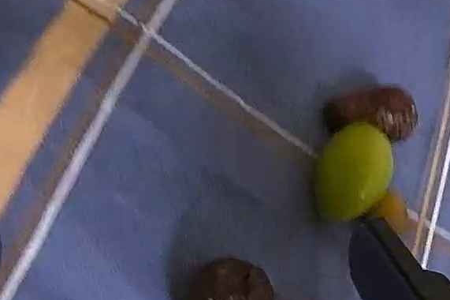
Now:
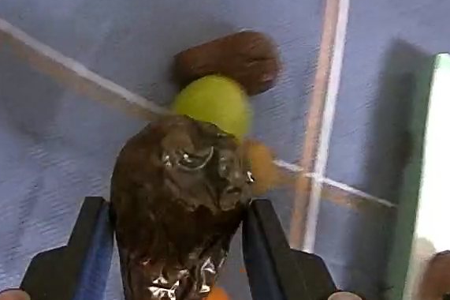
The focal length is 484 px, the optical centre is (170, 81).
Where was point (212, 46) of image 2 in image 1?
[362, 96]
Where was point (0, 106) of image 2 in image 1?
[163, 128]
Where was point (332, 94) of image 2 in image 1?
out of view
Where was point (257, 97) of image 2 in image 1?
[396, 148]
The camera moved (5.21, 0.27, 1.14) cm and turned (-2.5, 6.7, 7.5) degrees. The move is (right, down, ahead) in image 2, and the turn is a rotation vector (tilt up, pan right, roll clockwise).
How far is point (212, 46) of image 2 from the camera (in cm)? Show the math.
Same point in image 1: (362, 96)
Lens distortion: too large to triangulate
Estimated depth ~ 24.5 cm
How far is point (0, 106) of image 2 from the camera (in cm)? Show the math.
Same point in image 1: (163, 128)
Lens distortion: too large to triangulate
Estimated depth ~ 21.6 cm
